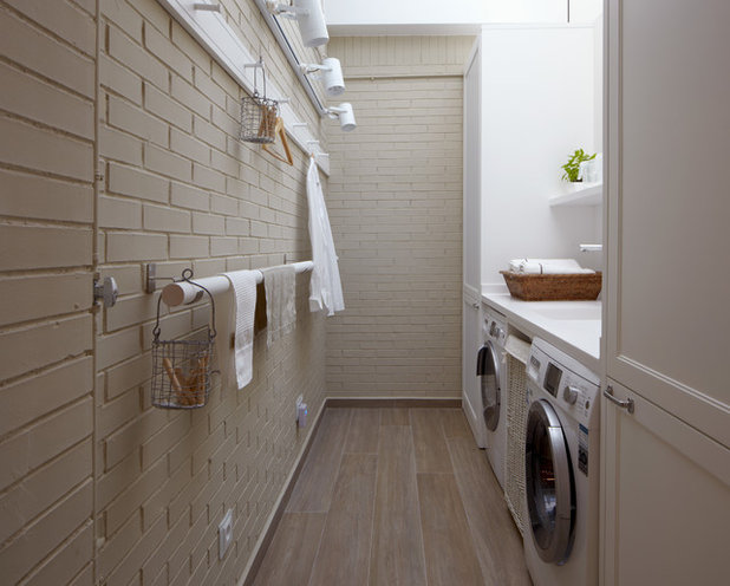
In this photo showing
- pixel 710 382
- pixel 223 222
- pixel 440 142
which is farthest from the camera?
pixel 440 142

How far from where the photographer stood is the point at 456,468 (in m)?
2.79

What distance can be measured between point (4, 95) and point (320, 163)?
2.76 metres

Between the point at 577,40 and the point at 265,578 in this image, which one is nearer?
the point at 265,578

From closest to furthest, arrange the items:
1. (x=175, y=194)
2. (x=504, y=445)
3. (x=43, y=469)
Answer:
(x=43, y=469), (x=175, y=194), (x=504, y=445)

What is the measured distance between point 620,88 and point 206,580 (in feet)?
5.49

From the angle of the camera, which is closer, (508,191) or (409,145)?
(508,191)

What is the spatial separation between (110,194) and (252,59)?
1041mm

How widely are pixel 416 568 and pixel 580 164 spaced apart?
2.22 metres

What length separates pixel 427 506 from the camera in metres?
2.37

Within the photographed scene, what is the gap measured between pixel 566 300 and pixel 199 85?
210 cm

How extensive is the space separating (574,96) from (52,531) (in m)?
3.16

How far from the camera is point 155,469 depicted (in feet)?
3.61

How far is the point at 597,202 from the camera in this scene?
2.87 metres

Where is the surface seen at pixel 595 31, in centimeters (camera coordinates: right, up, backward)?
(132, 150, -285)

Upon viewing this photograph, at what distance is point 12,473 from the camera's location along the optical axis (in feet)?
1.98

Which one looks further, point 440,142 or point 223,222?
point 440,142

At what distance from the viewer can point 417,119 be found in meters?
3.78

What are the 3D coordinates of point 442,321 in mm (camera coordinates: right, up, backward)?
(600, -224, -3854)

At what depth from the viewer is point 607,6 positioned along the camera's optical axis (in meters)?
1.24

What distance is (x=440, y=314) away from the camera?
152 inches

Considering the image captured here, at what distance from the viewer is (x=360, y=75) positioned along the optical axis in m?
3.75

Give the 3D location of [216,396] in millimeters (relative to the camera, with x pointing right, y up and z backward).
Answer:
(-438, -305, -1469)
